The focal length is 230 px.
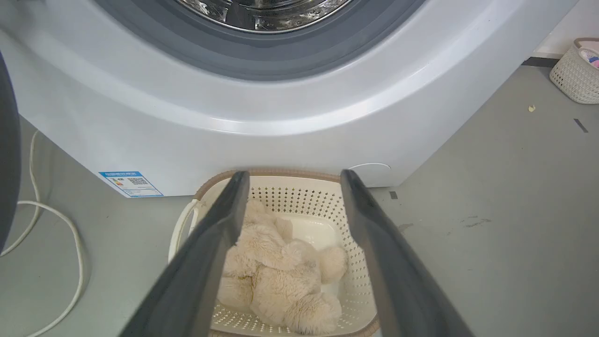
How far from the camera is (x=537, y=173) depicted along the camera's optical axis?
61.8 cm

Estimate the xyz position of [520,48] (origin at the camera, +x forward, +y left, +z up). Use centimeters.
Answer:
(23.5, -24.9, 12.6)

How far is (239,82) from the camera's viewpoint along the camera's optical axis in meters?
0.276

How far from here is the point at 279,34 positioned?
29.6 cm

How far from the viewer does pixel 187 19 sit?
265mm

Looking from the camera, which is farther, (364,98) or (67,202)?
(67,202)

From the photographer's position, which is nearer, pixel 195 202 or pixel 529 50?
pixel 529 50

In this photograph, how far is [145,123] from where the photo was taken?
0.294 meters

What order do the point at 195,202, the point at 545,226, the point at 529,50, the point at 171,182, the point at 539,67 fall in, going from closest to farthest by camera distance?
the point at 529,50
the point at 195,202
the point at 171,182
the point at 545,226
the point at 539,67

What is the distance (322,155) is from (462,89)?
0.215m

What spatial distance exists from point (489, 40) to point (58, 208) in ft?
2.628

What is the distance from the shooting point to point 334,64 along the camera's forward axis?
0.262m

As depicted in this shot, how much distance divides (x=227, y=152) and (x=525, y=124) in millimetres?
952

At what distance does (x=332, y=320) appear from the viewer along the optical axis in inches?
11.45

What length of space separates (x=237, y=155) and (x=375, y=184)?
31.4cm

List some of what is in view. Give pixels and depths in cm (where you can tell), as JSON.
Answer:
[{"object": "washing machine", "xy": [281, 108], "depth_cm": 31.5}, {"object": "beige plush laundry", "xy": [281, 271], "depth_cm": 33.6}, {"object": "cream basket", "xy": [355, 281], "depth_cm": 39.0}, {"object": "white cable", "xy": [62, 216]}]

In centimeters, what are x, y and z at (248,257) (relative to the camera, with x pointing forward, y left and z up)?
(34.1, 7.0, -14.3)

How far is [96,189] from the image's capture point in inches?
20.10
